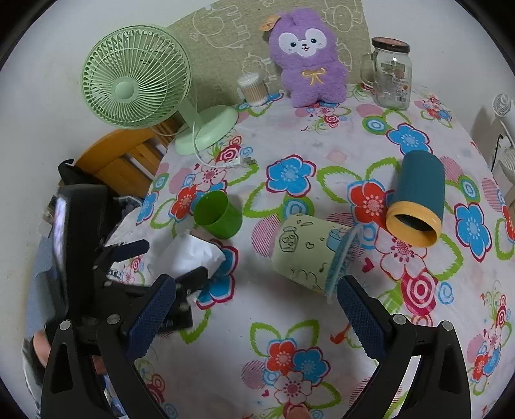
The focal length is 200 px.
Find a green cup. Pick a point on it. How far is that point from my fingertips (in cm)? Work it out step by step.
Where the fingertips would meet: at (257, 275), depth ≈ 12.9 cm
Green cup: at (210, 217), depth ≈ 26.9 cm
Forward = object depth − fingertip depth = 26.9 − 12.9 = 14.0 cm
Right of the fingertips ≈ -6.4 cm
Down from the fingertips ≈ -4.1 cm
Total distance = √(forward² + right² + down²) = √(14.0² + (-6.4)² + (-4.1)²) = 15.9 cm
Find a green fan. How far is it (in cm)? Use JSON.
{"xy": [136, 73], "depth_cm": 19.9}
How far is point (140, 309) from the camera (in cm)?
7.2
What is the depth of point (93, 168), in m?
0.640
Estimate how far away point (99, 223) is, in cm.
9.3
